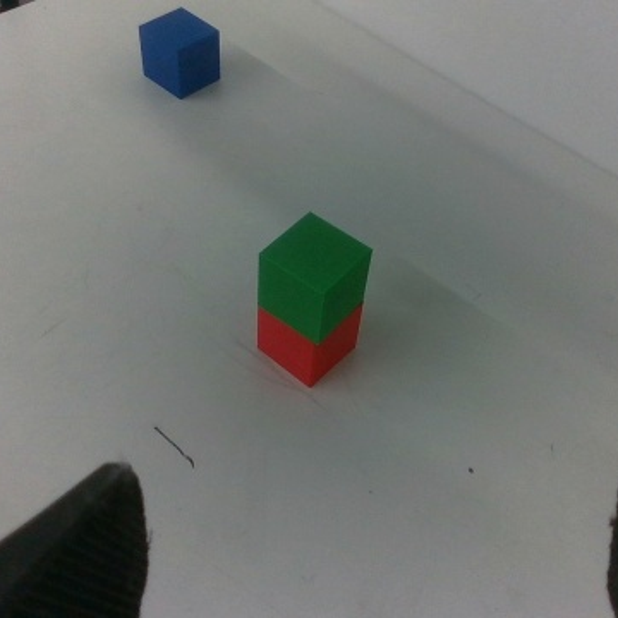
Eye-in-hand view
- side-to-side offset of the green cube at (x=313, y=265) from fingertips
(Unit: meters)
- 0.025 m to the left
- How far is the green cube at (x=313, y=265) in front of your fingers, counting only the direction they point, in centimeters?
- 34.3 cm
